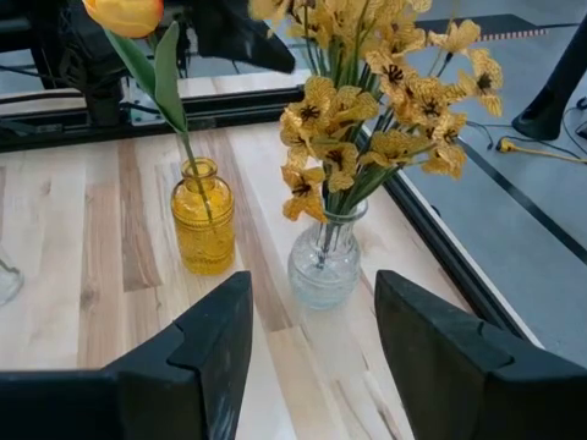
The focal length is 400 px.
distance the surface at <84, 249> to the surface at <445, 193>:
76 in
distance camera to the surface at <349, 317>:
16 in
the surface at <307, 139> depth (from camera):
8 in
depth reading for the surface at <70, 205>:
20 in
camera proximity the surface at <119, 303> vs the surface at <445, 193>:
the surface at <119, 303>
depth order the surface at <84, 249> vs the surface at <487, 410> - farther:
the surface at <84, 249>
